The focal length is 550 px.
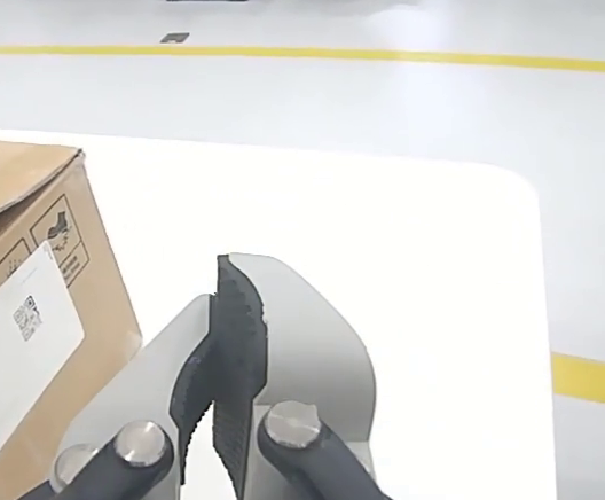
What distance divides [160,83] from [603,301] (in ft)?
5.555

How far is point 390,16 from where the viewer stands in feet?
8.392

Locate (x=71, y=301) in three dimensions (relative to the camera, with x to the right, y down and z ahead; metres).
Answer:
(-0.136, 0.030, 0.302)

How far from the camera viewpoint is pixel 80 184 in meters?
0.297

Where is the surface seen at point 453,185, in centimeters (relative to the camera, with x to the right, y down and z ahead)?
(13.3, -5.7, 53.8)

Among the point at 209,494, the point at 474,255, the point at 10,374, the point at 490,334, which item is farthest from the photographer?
the point at 474,255

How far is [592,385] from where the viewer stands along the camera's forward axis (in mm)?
1103

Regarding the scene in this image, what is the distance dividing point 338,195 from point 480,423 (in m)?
0.255

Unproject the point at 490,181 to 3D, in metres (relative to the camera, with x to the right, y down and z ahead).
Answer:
(0.168, -0.060, 0.540)

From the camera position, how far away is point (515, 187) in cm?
53.1

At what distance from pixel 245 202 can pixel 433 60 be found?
1.885m

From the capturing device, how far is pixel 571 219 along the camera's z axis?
1485 millimetres

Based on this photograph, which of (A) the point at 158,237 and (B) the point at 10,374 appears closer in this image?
(B) the point at 10,374

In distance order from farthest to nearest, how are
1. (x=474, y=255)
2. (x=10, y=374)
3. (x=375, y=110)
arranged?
(x=375, y=110) → (x=474, y=255) → (x=10, y=374)

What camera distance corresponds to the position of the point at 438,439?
339 millimetres

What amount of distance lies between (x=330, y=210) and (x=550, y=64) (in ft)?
6.400

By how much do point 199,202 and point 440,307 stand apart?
0.245 m

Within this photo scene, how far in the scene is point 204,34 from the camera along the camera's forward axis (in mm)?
2496

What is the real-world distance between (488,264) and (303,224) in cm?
15.7

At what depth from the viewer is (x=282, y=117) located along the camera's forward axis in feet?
6.294

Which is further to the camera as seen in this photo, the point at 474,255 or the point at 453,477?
the point at 474,255

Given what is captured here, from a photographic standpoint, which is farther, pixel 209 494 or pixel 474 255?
pixel 474 255

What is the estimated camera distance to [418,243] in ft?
1.562
